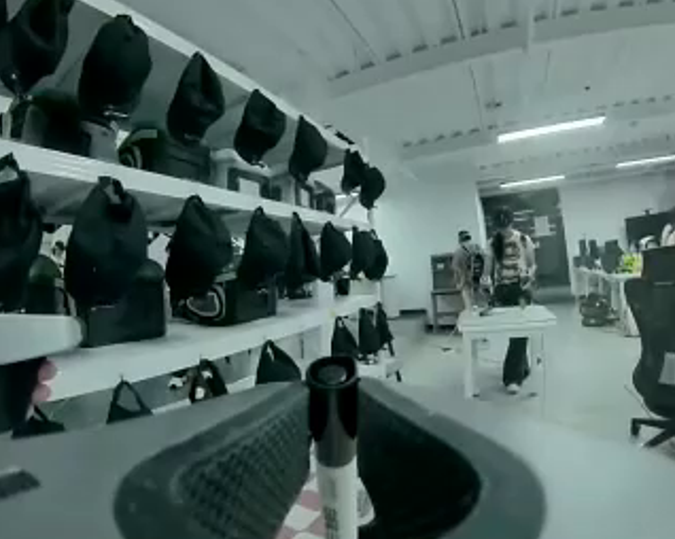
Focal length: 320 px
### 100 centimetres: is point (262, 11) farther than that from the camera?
yes

